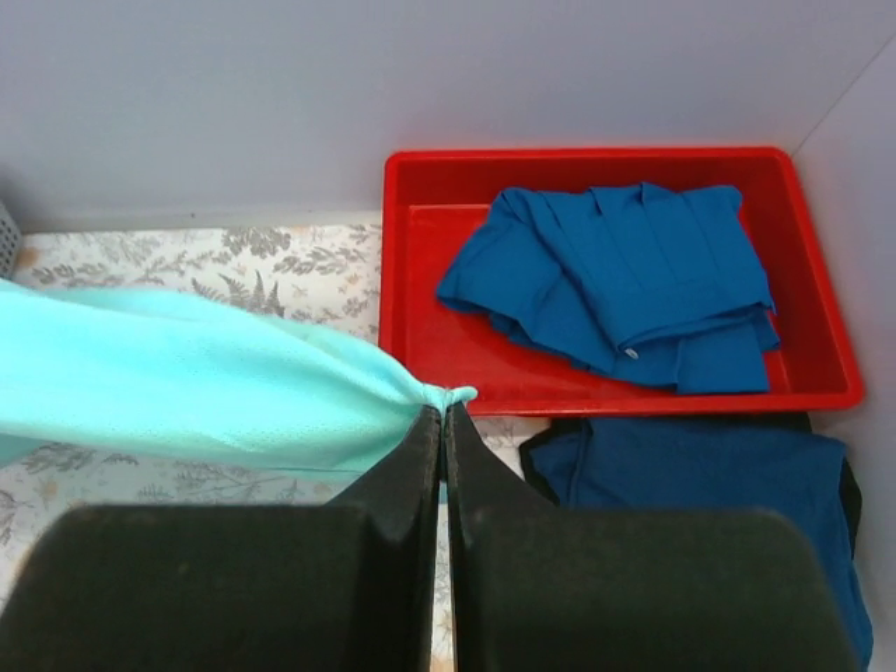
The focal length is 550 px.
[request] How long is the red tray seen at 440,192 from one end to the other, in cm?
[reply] 43.4cm
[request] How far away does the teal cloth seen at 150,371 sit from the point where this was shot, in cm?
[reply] 15.7cm
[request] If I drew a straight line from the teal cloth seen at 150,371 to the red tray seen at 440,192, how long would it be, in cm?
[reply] 51.2cm
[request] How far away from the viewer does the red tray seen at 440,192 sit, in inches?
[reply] 24.8in
